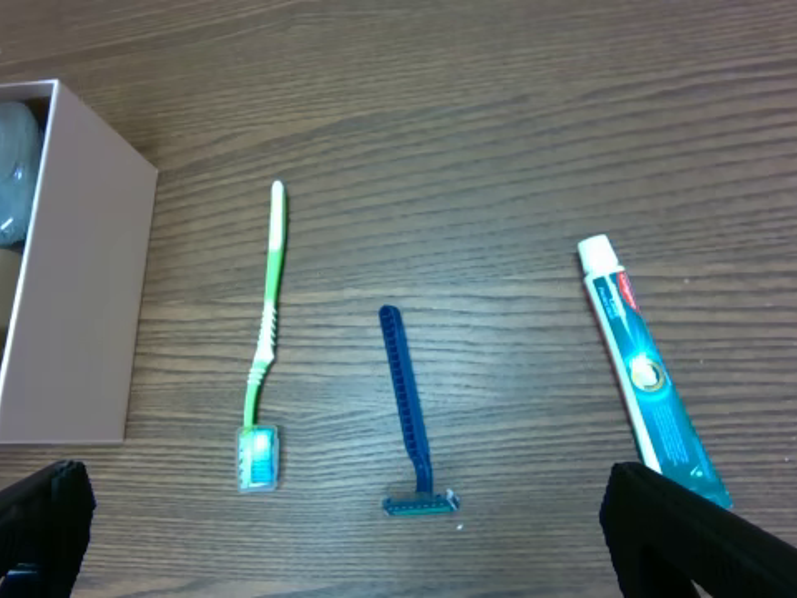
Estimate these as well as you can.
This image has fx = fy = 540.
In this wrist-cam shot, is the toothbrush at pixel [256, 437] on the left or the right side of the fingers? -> left
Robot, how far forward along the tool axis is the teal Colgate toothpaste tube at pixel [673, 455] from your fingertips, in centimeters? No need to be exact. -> roughly 13 centimeters
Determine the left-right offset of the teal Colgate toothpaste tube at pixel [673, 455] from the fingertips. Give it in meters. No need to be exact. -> right: 0.16 meters
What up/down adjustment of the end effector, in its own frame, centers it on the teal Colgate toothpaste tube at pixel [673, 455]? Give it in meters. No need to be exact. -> down: 0.11 meters
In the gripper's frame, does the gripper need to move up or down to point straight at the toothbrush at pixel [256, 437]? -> down
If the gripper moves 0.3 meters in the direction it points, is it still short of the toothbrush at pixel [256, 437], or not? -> no
